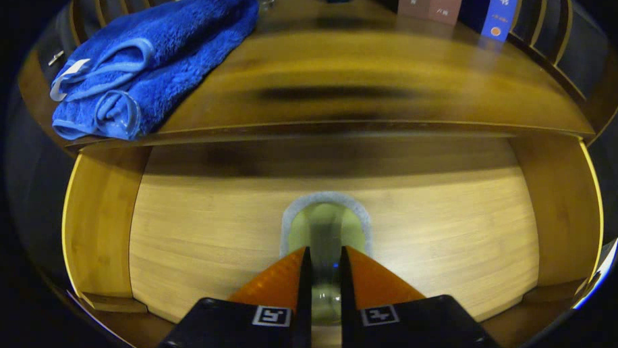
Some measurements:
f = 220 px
From the camera, the open drawer at column 193, row 234 is more distant than the countertop at column 363, row 91 by 9 cm.
The spot at pixel column 195, row 215 sits 20 cm from the camera.
The depth at the spot at pixel column 430, row 220 is 18 cm.
